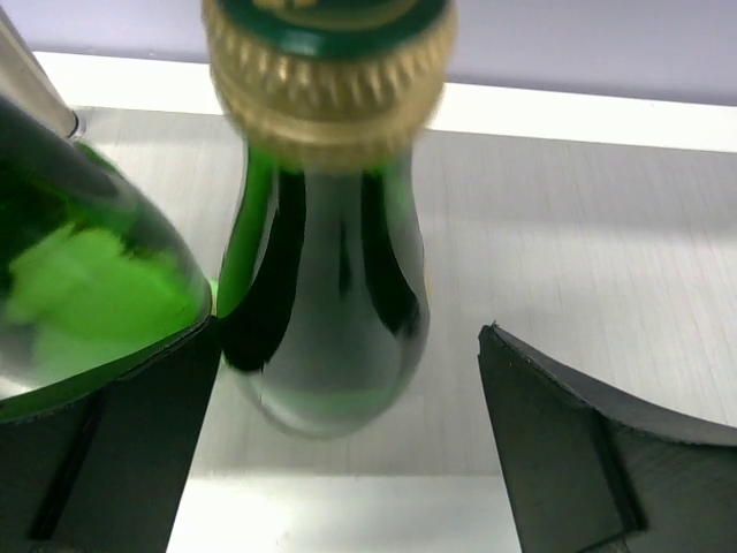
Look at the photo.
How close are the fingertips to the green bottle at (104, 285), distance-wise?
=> 7.3 centimetres.
